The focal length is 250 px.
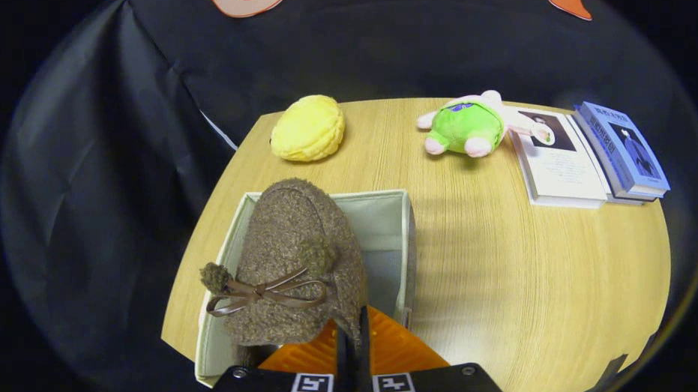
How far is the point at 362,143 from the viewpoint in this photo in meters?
0.529

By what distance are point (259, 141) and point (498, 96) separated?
25.58 inches

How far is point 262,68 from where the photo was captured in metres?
0.652

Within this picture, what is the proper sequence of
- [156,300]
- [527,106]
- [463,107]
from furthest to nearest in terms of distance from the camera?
1. [156,300]
2. [527,106]
3. [463,107]

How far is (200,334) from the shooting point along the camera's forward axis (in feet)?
0.605

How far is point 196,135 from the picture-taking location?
0.814m

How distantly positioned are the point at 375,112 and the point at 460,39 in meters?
0.327

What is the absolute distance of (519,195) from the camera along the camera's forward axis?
0.350 metres

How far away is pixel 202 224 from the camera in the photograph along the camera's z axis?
534mm

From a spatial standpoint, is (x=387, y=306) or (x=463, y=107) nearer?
(x=387, y=306)

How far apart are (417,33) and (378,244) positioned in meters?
0.573

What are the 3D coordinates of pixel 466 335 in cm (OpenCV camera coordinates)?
(15.9, 21.5, 25.4)

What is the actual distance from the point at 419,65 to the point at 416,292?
2.002 ft

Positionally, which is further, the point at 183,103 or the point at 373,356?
the point at 183,103

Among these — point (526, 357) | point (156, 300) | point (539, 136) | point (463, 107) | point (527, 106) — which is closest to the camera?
point (526, 357)

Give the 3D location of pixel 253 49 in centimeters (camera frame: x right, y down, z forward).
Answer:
(-29.4, -52.1, 58.9)

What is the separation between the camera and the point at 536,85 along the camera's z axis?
0.465 metres

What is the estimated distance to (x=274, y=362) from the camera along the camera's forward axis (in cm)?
7.3

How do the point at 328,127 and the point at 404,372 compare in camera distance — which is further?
the point at 328,127

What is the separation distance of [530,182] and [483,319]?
27.1 cm

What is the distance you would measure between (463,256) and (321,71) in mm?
658

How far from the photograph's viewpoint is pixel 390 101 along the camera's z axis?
59.9 centimetres

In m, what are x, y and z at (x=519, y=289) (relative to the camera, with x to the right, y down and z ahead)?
(0.245, 0.150, 0.265)
